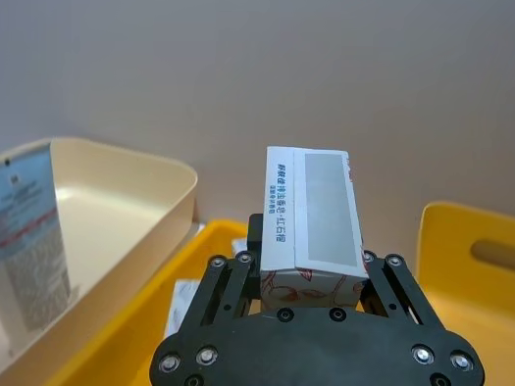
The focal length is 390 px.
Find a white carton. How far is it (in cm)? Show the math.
Location: (312, 253)
Opposite edges: (263, 227), (359, 227)
Span in pixels = 359 - 263 = 96 px
Physical span ≈ 3.7 cm
Depth = focal length · physical span / span in pixels = 390 · 3.7 / 96 = 15.0 cm
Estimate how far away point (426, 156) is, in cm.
39.5
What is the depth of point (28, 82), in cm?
53.8
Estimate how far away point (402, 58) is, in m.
0.369
